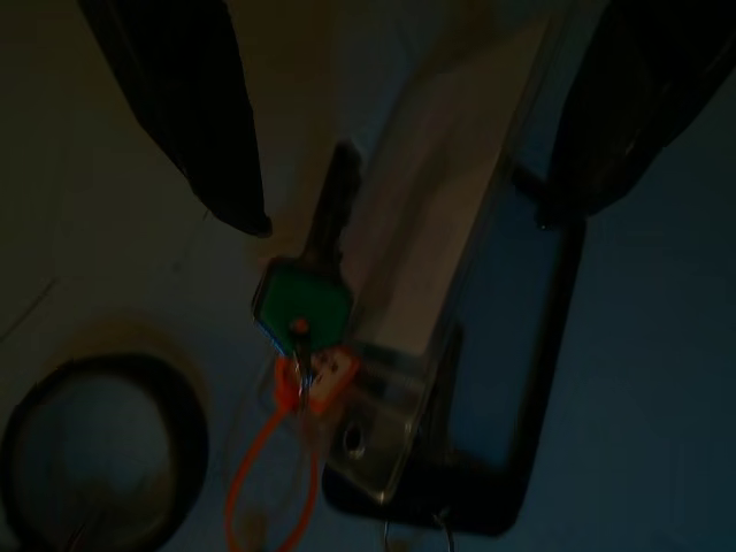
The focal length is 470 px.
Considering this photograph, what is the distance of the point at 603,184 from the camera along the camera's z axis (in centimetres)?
8.5

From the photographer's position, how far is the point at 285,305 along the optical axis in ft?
0.29

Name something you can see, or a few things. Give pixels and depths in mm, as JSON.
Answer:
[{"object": "hanging keys", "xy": [301, 301], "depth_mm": 90}]

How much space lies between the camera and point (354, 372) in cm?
10.1

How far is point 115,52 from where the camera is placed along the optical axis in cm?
5.9

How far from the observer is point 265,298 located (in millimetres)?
87

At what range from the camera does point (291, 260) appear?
0.09m

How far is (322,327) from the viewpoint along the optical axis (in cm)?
9.3
